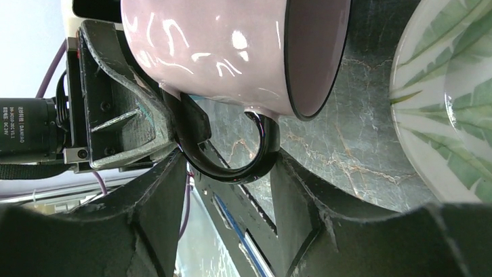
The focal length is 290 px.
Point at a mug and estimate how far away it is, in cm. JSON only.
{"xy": [235, 18], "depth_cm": 9.6}
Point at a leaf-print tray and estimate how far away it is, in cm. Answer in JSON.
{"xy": [455, 86], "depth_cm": 10.9}
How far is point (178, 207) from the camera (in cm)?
12.0
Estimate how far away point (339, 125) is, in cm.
17.6
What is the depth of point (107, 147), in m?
0.181
